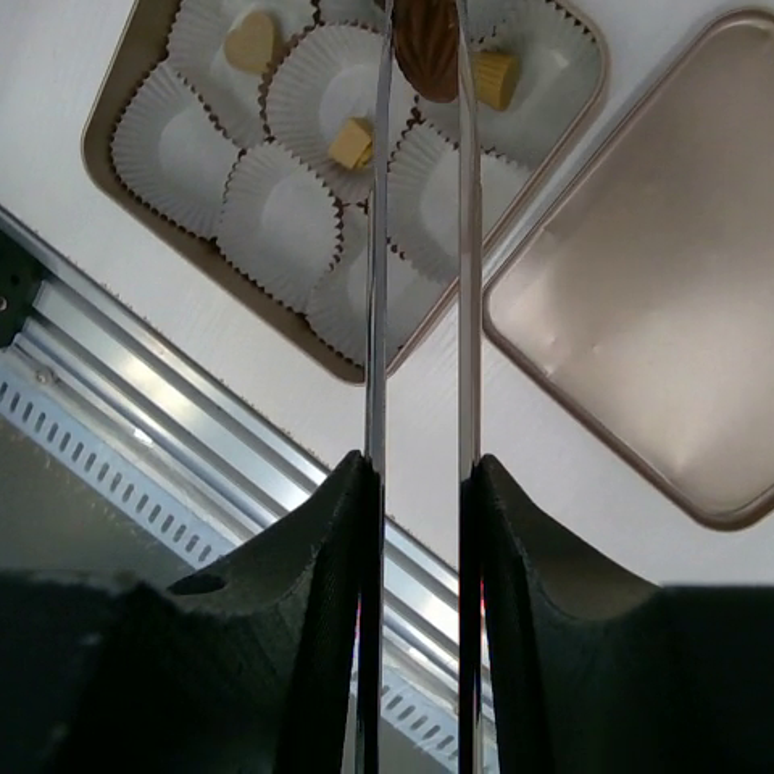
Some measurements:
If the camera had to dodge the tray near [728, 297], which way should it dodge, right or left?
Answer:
left
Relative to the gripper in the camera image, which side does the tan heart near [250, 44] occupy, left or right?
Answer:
left
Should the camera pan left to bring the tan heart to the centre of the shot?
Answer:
yes
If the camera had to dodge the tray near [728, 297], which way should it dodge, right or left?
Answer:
left
